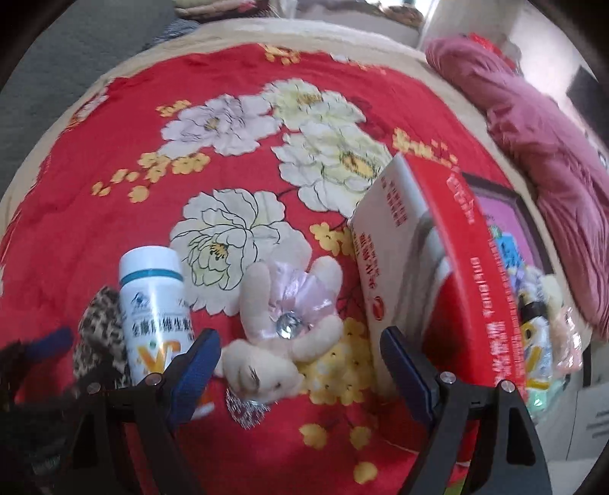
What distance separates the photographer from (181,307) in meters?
0.128

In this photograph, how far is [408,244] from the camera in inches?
4.52

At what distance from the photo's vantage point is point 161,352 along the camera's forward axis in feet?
0.345

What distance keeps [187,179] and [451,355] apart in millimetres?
246

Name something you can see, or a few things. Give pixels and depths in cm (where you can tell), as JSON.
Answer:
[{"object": "pink dress", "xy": [293, 289], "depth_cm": 13.1}, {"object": "dark-framed tray", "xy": [522, 244]}, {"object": "bottle", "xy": [156, 312], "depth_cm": 11.3}]

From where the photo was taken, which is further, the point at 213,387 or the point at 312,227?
the point at 312,227

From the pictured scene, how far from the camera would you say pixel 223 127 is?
0.241 m

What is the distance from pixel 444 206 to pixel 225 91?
0.358 metres

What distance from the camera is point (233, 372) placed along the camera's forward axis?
0.117m

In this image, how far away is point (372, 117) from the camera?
0.944 feet

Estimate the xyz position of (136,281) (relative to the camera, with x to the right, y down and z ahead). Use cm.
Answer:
(-10.0, 0.9, 11.5)

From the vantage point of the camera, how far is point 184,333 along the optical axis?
0.396ft

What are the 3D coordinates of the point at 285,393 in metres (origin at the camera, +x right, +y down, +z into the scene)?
(-0.010, 0.075, 0.124)

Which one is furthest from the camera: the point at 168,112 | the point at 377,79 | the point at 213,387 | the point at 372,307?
the point at 377,79

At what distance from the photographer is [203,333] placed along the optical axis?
105 millimetres

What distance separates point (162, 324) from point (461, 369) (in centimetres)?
15.5

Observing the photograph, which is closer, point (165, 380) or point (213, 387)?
point (165, 380)

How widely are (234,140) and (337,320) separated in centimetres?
21.9
